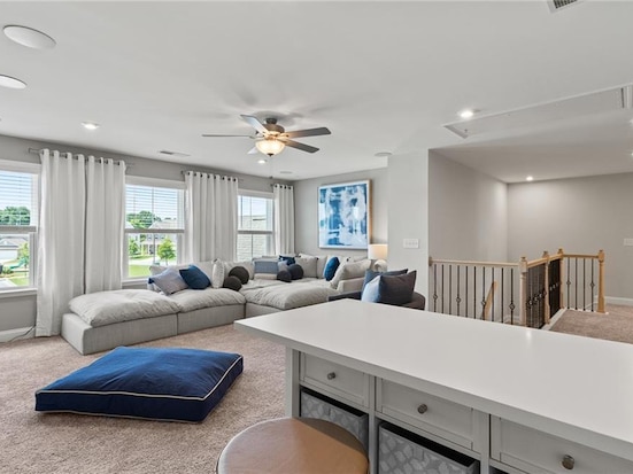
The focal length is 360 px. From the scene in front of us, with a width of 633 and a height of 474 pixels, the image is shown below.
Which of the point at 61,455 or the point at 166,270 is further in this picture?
the point at 166,270

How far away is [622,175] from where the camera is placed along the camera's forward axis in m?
6.56

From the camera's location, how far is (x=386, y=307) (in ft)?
6.68

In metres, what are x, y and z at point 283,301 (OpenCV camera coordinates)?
(-0.45, 0.86, 4.88)

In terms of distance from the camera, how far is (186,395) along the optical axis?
2441 mm

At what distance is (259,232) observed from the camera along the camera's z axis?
7322 mm

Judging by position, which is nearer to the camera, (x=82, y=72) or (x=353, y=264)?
(x=82, y=72)

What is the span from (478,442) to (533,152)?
4.93m

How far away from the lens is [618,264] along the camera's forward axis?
6.63 metres

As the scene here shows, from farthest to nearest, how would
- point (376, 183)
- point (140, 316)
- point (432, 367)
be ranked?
point (376, 183)
point (140, 316)
point (432, 367)

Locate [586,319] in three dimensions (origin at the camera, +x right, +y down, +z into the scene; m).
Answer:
(3.74, 1.15, 5.04)

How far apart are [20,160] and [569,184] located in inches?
354

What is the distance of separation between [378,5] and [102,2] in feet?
4.61

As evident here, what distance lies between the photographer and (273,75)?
267 cm

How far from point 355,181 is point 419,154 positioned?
211 centimetres

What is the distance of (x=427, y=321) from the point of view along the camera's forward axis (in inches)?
65.3

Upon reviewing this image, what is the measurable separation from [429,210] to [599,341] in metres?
3.65

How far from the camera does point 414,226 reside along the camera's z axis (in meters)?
5.01

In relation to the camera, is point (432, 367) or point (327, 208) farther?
point (327, 208)

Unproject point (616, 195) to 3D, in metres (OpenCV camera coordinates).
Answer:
(5.46, -0.75, 6.62)

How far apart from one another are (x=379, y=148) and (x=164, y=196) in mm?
3517

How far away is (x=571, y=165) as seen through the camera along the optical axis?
19.1ft

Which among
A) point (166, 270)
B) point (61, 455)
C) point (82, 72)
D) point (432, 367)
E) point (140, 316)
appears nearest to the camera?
point (432, 367)
